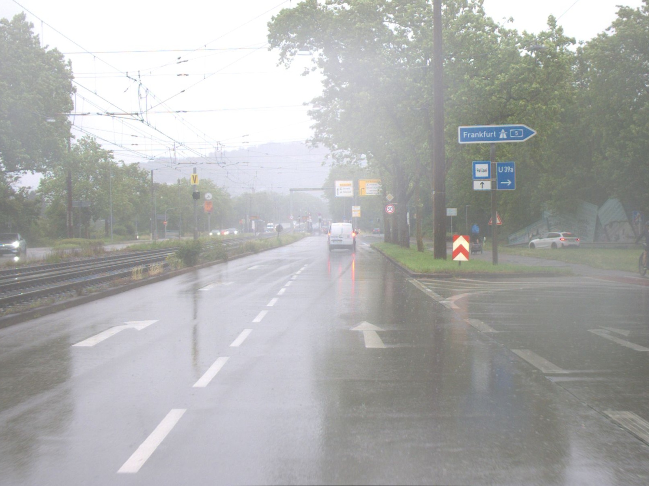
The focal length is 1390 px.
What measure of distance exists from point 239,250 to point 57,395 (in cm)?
4592

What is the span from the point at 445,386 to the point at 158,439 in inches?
1392

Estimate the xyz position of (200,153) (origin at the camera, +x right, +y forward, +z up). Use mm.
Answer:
(-4578, 51408, 3288)

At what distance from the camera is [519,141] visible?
44.5m

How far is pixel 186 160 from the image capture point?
51278mm

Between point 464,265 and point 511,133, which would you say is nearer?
point 464,265

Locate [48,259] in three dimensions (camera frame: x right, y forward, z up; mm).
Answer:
(-11632, 58844, -680)

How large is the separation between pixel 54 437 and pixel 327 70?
2138 inches

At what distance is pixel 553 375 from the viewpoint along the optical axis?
145ft

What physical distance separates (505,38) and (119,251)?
1171 inches

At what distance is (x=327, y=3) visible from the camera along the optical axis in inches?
2374

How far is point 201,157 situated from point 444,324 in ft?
40.0

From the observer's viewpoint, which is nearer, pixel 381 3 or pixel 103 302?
pixel 103 302

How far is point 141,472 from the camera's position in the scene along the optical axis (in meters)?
8.52

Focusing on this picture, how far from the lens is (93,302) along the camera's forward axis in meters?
26.7

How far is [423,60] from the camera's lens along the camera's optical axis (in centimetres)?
5857

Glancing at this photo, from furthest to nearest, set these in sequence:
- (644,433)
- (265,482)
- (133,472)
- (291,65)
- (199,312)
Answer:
(291,65)
(199,312)
(644,433)
(133,472)
(265,482)

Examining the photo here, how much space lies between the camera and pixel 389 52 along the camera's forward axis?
57131 millimetres

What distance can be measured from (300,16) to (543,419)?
23053mm

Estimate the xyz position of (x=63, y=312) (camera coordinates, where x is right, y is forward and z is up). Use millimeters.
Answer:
(-4412, 23597, -1169)

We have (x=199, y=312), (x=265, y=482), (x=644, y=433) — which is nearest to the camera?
(x=265, y=482)

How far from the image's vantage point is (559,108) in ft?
182

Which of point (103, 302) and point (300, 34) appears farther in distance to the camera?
point (300, 34)
